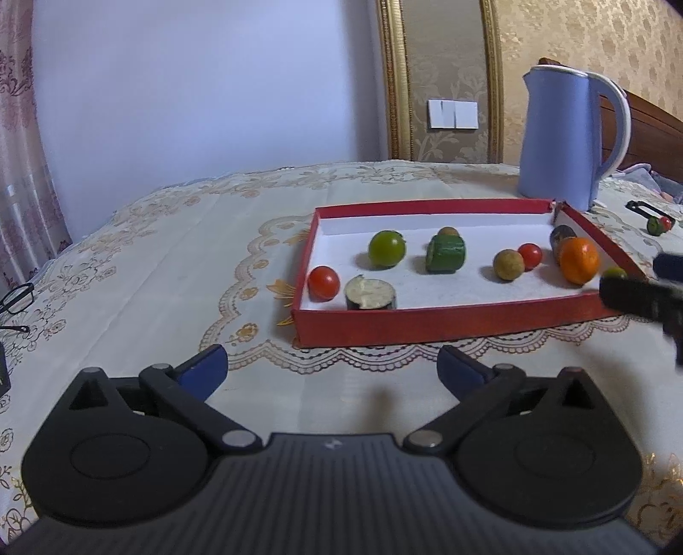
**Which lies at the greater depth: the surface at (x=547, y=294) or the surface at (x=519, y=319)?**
the surface at (x=547, y=294)

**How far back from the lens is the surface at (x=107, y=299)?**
293 mm

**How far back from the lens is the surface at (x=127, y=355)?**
217 mm

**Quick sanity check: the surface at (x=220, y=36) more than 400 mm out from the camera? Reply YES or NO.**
YES

